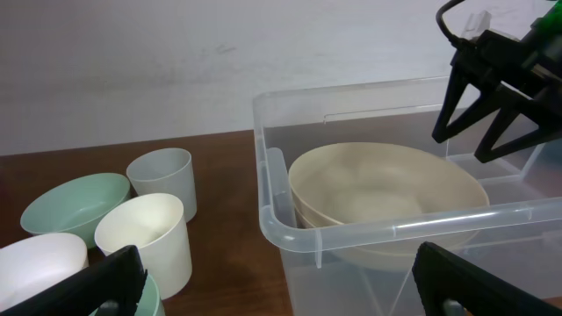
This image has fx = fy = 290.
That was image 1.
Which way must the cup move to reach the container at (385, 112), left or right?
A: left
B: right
B
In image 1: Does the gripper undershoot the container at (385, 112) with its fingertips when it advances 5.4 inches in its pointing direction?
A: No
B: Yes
B
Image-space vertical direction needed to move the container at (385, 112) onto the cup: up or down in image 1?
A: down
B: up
A
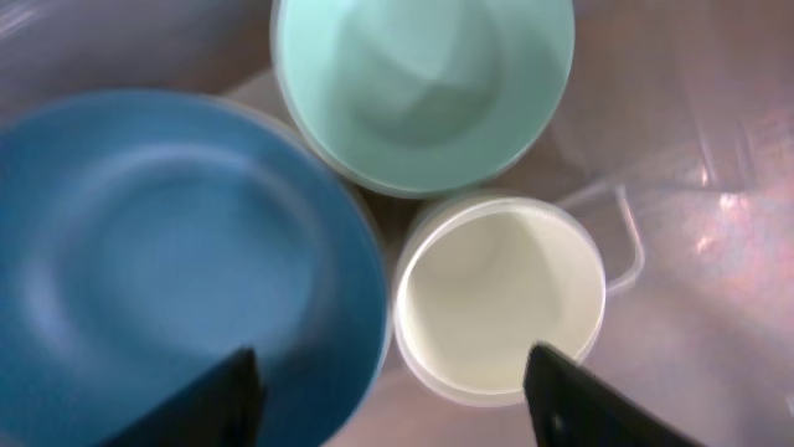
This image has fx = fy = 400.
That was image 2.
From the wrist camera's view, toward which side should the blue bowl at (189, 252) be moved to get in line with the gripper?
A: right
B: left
A
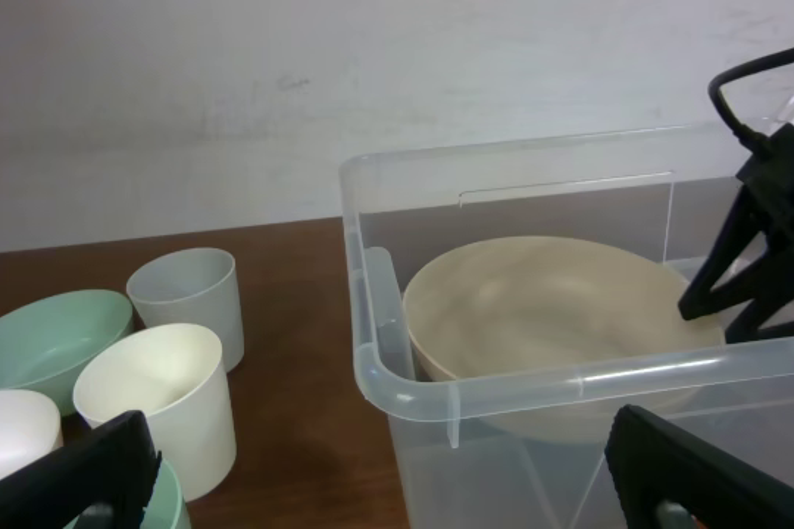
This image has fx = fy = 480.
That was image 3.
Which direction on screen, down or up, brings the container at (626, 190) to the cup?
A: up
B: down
B
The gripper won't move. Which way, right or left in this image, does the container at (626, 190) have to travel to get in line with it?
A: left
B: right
A
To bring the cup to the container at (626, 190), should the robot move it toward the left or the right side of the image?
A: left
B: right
B
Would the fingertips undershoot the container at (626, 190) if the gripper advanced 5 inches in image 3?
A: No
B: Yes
B
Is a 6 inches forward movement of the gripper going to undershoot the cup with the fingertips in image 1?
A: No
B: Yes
B
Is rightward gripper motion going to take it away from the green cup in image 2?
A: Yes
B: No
B
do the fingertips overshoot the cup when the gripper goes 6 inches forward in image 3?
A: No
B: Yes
A
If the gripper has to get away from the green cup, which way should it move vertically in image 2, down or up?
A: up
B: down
B
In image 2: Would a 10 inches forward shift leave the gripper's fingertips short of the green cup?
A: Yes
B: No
B
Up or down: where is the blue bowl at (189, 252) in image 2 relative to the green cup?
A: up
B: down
B
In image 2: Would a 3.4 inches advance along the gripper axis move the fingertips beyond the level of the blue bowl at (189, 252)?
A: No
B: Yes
A
